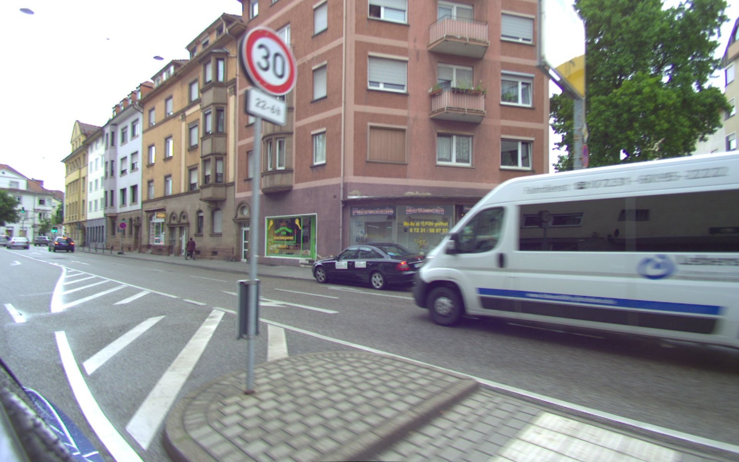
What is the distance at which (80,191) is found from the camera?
55.9m

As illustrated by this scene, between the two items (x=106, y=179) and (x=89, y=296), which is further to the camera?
(x=106, y=179)

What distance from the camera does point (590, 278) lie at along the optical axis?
16.3 ft

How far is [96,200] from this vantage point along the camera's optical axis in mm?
49184

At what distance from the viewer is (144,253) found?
35.9m

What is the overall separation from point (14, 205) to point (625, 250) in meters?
101

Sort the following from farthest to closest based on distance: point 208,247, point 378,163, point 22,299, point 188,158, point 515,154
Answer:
point 188,158 → point 208,247 → point 515,154 → point 378,163 → point 22,299

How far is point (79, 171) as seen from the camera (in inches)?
2211

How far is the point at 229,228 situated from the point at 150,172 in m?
16.0

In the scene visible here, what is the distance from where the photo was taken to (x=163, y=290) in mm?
11653

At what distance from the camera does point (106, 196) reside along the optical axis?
44.0 m

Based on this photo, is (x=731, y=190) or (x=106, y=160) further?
(x=106, y=160)

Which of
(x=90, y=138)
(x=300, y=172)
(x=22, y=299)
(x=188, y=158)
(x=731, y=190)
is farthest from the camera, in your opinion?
(x=90, y=138)

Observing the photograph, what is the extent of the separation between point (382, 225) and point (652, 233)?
12920 millimetres

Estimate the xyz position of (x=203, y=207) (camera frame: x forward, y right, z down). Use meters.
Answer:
(27.81, -11.65, -1.56)

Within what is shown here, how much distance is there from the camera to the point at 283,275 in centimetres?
1764

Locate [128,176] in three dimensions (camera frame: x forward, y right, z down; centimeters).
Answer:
(3991, -2446, -542)

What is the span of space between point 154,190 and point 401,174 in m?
26.8

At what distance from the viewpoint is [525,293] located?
5.50 metres

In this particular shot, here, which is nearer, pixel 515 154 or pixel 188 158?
pixel 515 154

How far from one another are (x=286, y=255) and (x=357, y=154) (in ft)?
24.1

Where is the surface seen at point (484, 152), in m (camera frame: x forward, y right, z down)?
(19.20, 6.06, -3.76)

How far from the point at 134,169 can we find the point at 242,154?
22.9 meters
